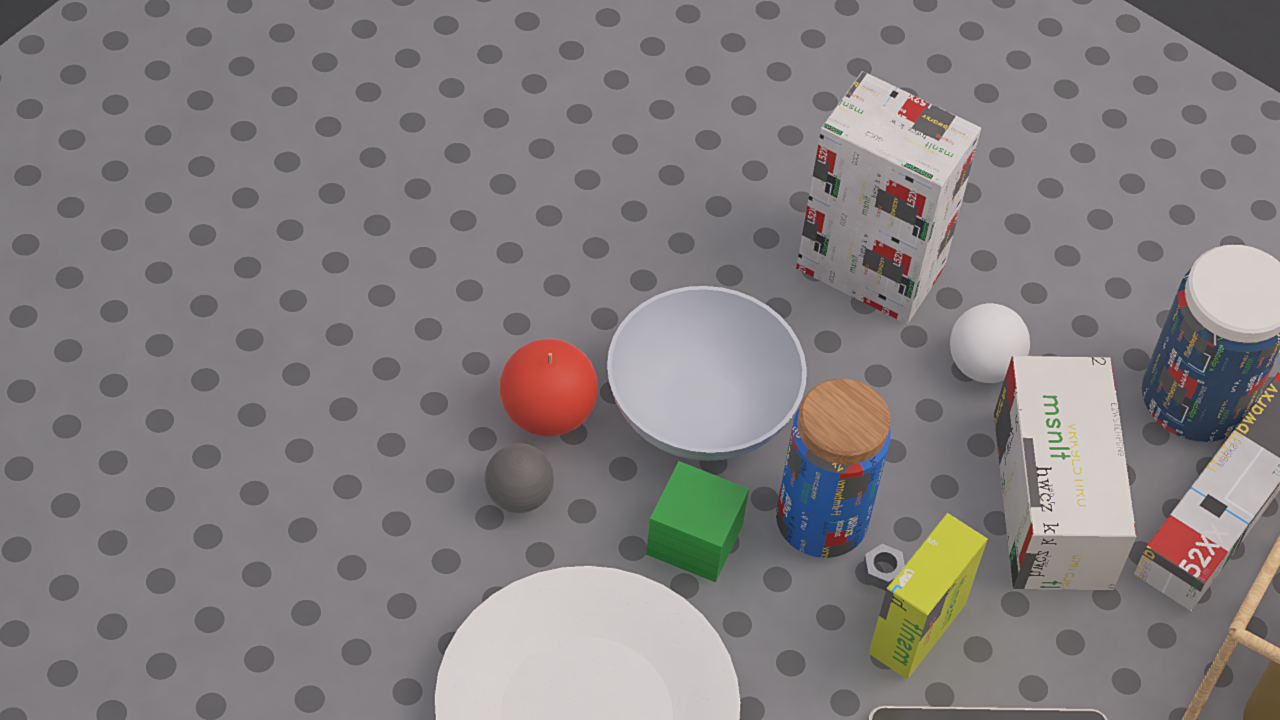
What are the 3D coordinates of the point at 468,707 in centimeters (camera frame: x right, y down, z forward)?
(-11.1, 22.6, 165.0)

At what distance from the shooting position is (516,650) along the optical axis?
1.68 meters

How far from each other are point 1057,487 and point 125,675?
0.63 meters

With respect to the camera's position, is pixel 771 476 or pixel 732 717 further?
pixel 771 476

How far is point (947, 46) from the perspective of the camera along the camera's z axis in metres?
2.01

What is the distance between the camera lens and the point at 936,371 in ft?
6.01

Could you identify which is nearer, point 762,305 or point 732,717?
point 732,717

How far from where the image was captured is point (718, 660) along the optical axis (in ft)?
5.48

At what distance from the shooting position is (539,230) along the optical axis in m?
1.88

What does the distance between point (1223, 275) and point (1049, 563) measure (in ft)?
0.75

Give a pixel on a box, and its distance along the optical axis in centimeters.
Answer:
(885, 196), 175.7 centimeters

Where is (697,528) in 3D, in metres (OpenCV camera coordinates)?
(0.038, 0.112, 1.693)

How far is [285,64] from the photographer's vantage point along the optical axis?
6.429 ft

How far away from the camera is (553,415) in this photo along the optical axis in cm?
174.1

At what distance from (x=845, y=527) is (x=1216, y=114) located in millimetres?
517

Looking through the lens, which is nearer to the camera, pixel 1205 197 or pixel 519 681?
pixel 519 681

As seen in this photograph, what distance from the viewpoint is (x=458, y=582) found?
1716 mm

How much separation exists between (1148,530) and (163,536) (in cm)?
67.9

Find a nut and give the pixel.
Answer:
[886, 557]
